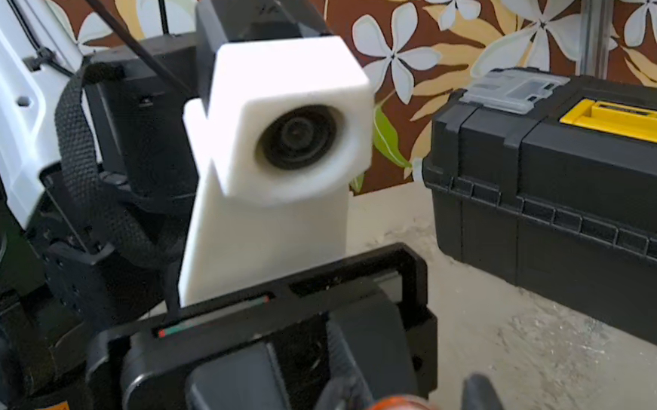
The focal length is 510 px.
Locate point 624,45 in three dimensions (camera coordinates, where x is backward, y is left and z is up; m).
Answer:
(-0.748, -0.489, 0.242)

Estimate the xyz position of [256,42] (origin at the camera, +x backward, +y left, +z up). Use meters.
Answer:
(-0.115, 0.016, 0.035)

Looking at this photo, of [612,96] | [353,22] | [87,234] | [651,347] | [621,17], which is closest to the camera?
[87,234]

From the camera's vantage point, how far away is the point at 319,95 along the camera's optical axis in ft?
0.354

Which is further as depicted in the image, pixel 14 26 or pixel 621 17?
pixel 621 17

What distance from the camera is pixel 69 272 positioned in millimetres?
262

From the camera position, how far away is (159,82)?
0.196m

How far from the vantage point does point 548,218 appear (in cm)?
47.3

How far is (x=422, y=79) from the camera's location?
0.757 metres

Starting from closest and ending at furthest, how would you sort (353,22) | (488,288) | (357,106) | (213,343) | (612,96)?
(357,106), (213,343), (612,96), (488,288), (353,22)

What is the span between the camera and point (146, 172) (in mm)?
207

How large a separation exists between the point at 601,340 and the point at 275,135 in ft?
1.568

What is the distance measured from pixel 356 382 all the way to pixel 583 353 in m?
0.412

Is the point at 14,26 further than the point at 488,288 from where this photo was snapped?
No

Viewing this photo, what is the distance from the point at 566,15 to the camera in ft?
2.544

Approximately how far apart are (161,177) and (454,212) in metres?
0.414

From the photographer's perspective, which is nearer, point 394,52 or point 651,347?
point 651,347

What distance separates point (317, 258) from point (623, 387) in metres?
0.394

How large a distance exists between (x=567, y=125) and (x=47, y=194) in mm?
412

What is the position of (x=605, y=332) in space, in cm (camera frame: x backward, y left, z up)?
(-48.7, -27.3, -11.5)

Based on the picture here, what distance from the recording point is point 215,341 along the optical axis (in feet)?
0.483

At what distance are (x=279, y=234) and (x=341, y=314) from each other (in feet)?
0.092

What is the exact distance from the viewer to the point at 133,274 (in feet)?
0.844
